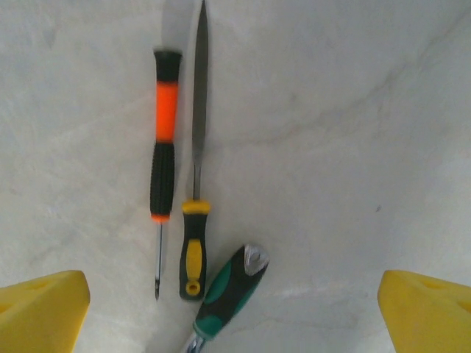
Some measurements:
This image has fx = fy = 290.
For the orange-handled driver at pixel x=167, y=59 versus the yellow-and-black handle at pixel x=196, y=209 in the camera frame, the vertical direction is up.
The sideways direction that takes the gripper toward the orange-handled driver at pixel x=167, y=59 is left.
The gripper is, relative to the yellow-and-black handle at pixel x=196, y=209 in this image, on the right.
